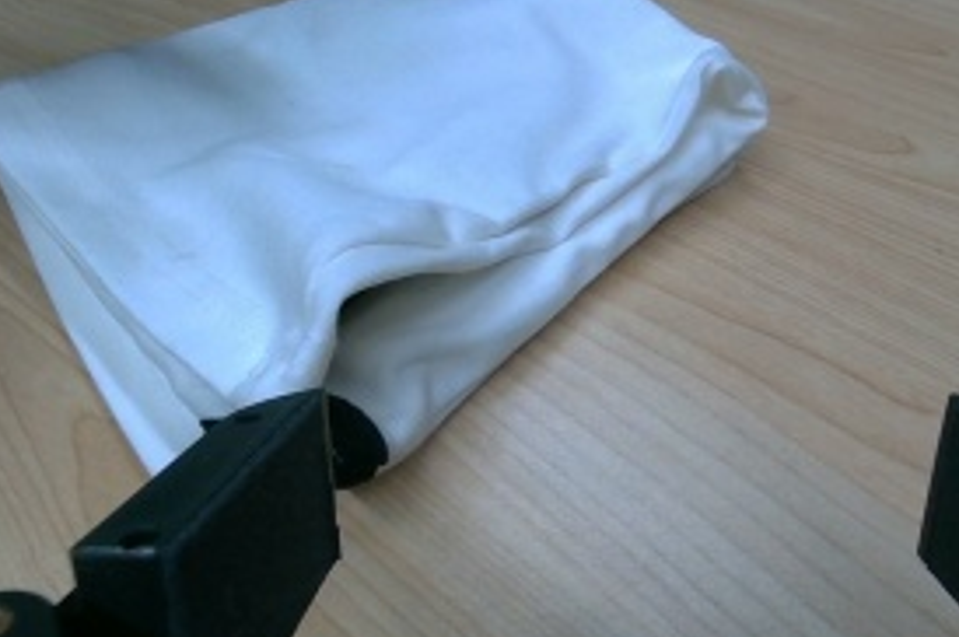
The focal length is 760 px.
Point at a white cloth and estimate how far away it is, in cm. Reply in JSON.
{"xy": [414, 141], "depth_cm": 20.0}
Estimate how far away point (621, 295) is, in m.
0.20
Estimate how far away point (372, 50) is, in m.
0.23
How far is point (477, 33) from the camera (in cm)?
22.3
